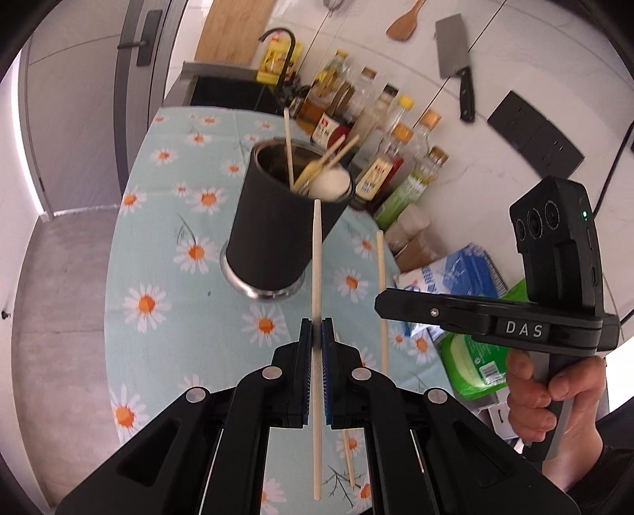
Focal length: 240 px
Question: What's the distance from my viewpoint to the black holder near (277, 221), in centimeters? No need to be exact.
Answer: 21 cm

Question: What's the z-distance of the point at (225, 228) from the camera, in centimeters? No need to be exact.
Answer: 34 cm

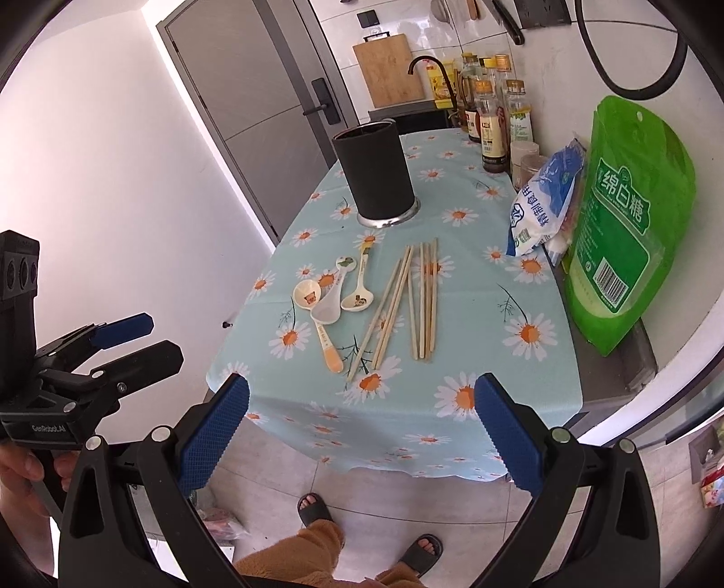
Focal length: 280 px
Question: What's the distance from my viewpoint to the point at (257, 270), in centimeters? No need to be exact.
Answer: 196 cm

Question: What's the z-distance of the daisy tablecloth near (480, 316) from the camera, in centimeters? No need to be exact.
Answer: 29 cm

